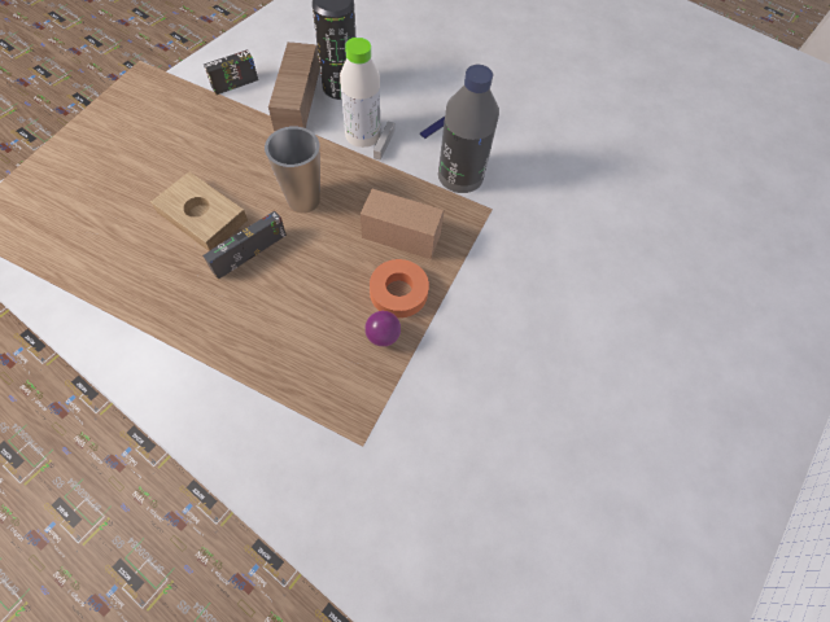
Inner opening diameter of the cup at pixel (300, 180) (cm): 5.4
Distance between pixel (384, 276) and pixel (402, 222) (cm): 6.6
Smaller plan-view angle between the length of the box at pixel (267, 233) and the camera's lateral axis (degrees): 42
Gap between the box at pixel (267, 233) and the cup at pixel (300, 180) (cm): 2.7
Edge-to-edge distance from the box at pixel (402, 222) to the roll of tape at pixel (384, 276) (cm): 2.3
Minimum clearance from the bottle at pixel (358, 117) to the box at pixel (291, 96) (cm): 5.5
